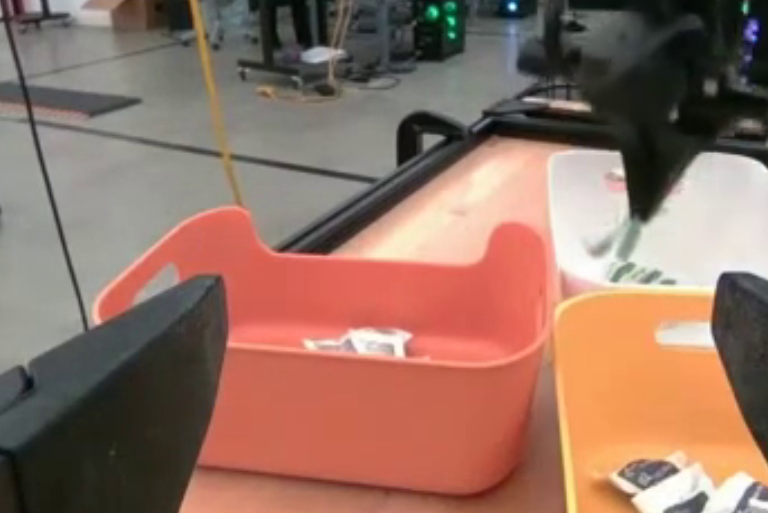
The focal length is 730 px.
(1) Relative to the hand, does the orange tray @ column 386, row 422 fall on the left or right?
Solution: left
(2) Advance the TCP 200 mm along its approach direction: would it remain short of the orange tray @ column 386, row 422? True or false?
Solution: false
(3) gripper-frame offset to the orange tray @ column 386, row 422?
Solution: left by 16 mm, then down by 135 mm, then forward by 137 mm
